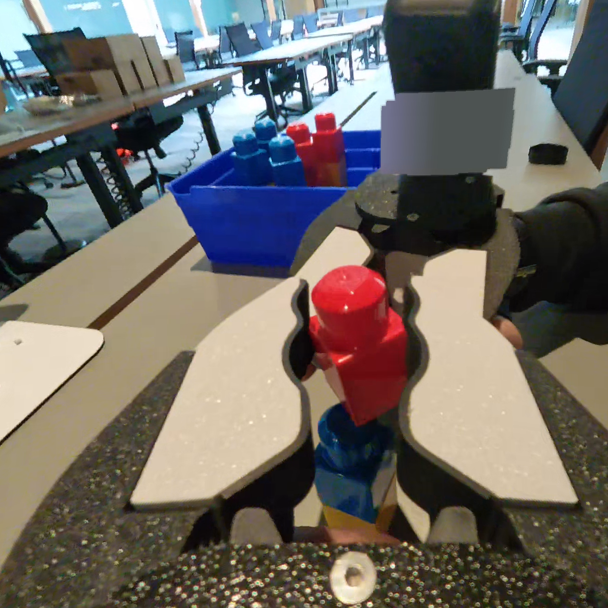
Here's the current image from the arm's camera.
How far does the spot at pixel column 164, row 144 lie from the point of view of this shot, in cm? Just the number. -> 436.6
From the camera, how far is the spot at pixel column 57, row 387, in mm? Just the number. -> 367
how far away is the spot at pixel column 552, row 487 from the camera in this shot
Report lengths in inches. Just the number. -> 2.3
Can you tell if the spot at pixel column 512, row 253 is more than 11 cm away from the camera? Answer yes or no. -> yes
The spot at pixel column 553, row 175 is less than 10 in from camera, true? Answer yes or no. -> no
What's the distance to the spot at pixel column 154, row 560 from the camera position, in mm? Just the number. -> 57
